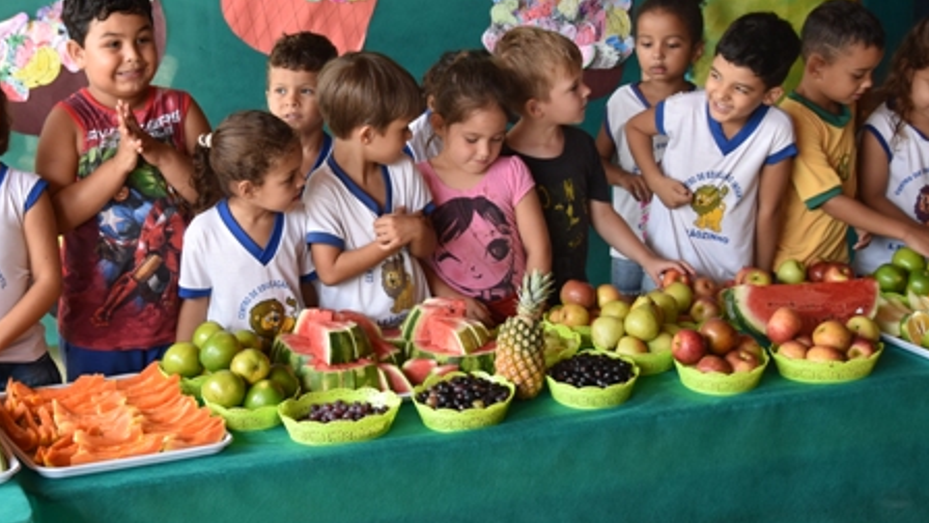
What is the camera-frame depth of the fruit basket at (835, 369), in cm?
333.0
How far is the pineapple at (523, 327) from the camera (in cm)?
324.6
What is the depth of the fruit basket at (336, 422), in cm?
300.4
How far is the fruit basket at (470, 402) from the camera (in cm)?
306.4
